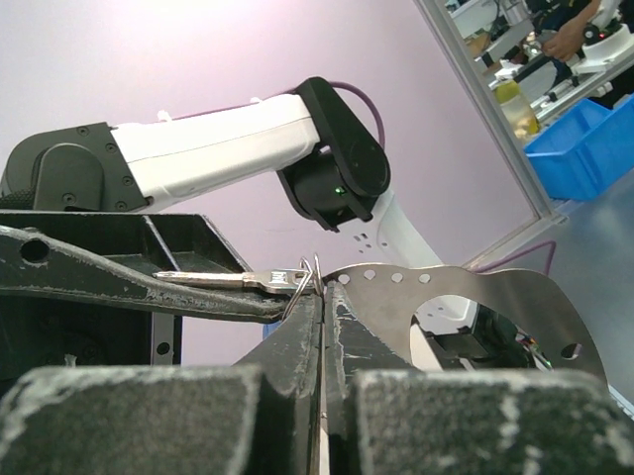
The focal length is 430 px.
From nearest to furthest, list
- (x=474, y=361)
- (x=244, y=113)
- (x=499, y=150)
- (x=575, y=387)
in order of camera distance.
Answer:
(x=575, y=387), (x=244, y=113), (x=474, y=361), (x=499, y=150)

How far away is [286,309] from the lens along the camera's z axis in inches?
5.16

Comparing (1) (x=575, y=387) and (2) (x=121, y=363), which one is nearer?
(1) (x=575, y=387)

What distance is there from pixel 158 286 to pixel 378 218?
0.32m

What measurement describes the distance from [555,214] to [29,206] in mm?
837

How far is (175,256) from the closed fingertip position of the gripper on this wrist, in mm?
65

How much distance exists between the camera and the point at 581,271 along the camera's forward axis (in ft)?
2.12

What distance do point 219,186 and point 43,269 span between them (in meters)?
0.21

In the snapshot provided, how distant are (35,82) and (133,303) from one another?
30.02 inches

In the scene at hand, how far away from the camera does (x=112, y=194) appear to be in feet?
0.85

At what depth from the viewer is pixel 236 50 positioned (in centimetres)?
71.5

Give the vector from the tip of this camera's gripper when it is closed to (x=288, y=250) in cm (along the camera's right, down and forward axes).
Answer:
(-5.7, 0.8, 68.2)

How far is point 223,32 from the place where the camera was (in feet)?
2.31

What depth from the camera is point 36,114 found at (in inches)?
28.60

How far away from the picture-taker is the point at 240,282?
14.2 cm

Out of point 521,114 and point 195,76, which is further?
point 521,114

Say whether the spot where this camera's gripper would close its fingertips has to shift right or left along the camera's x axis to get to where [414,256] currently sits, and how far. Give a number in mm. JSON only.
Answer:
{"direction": "right", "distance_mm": 102}

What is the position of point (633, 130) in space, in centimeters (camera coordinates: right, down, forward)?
(56.4, -19.2, 73.6)

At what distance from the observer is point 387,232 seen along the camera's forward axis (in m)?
0.43

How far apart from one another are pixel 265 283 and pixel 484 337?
0.43 metres

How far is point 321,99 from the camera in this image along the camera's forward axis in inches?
15.13

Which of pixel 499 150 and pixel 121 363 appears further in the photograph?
pixel 499 150

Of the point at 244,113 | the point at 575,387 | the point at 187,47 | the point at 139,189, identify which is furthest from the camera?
the point at 187,47

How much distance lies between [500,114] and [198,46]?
0.54 meters

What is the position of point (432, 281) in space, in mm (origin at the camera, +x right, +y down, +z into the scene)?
(46, 18, 169)

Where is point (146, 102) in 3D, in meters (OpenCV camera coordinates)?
(-0.291, -0.231, 0.731)

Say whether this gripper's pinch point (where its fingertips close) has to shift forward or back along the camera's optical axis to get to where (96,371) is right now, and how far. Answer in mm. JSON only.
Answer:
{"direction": "back", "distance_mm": 114}
